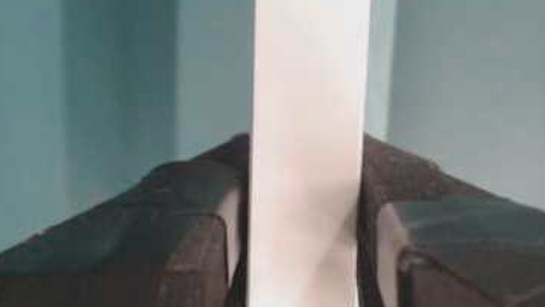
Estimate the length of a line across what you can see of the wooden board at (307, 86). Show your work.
True span: about 1.4 cm
Edge pixels: (254, 86), (367, 88)
Span in the image = sqrt((367 - 254)^2 + (88 - 86)^2) = 113 px
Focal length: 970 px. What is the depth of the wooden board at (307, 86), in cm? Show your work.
Depth = focal length * true span / span in the image = 970 * 1.4 / 113 = 12.0 cm
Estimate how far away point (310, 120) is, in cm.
12.4
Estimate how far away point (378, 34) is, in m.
0.274
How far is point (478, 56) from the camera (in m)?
0.276
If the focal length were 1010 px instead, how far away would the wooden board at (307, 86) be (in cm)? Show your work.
Depth = focal length * true span / span in the image = 1010 * 1.4 / 113 = 12.5 cm
